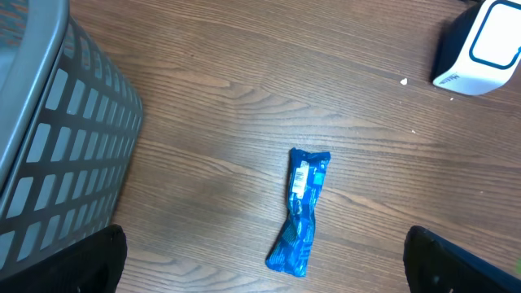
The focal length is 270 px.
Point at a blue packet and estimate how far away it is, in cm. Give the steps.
Position in the image: (288, 257)
Edges: (285, 271), (310, 153)
Span in pixels = sqrt((310 - 285)^2 + (271 - 153)^2) = 121 px
Actual span: about 17.8 cm
Depth = focal length * actual span / span in pixels = 270 * 17.8 / 121 = 39.7 cm
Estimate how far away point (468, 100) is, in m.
0.447
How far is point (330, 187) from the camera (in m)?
0.421
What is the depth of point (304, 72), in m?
0.427
